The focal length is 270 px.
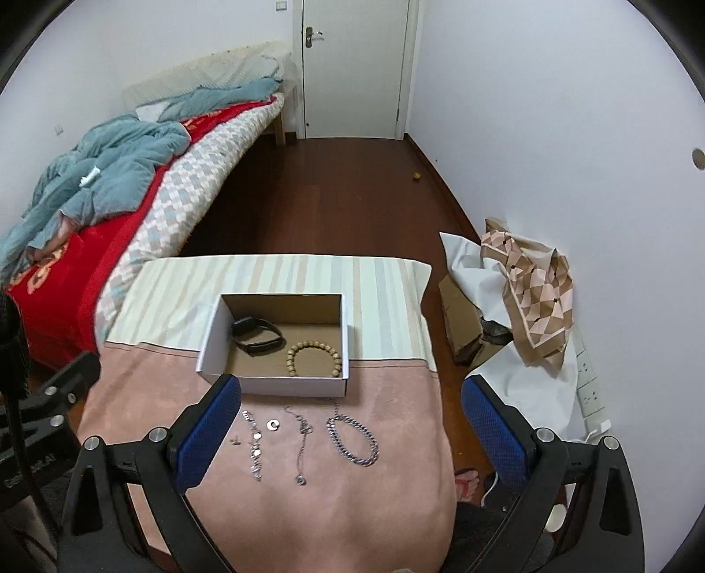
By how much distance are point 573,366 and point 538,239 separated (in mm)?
432

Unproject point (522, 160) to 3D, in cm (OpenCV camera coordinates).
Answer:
(62.3, -50.3, 74.0)

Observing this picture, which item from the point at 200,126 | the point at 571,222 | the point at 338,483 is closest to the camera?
the point at 338,483

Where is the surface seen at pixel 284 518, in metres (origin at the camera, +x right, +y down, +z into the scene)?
(-0.079, 0.264, 0.241)

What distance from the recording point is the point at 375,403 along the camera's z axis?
1.127ft

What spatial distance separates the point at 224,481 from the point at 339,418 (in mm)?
178

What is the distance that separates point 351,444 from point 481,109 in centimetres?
135.2

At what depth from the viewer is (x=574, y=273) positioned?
58.2 centimetres

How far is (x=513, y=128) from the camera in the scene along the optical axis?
0.734 meters

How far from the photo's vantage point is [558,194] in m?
0.601

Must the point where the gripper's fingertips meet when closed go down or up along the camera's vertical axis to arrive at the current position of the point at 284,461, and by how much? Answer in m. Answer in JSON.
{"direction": "down", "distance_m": 0.165}

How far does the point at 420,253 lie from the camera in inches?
47.15

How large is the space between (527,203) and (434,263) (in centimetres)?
50.3

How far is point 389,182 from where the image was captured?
5.227 ft

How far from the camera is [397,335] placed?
1.341 feet

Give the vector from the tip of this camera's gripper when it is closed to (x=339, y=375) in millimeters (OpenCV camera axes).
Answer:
(-16, 68, 234)

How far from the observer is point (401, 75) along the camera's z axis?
1.626m

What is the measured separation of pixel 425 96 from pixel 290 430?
2.120 meters

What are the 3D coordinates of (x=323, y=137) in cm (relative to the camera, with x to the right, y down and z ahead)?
(-24.0, -143.6, 209.3)

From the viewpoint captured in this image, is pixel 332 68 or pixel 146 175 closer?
pixel 146 175

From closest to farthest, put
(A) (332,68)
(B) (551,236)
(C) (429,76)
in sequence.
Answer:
1. (B) (551,236)
2. (C) (429,76)
3. (A) (332,68)

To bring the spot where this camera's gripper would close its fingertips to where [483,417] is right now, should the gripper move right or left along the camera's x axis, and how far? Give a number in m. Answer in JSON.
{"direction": "right", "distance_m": 0.048}

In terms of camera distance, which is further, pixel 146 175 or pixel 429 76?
pixel 429 76

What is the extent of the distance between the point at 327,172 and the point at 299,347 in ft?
5.125

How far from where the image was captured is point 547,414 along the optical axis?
538 millimetres

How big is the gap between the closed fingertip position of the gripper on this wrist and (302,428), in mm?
236
